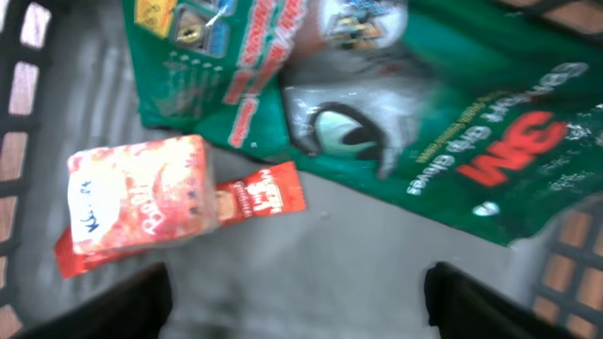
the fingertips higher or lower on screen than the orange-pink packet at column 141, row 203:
Lower.
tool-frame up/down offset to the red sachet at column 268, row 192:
Down 2.5 centimeters.
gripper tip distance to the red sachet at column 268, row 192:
10.2 centimeters.
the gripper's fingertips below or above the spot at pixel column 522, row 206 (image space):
Below.
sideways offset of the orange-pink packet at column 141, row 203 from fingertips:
Left 8.4 centimeters.
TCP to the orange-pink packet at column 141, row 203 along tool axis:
6.5 centimeters.
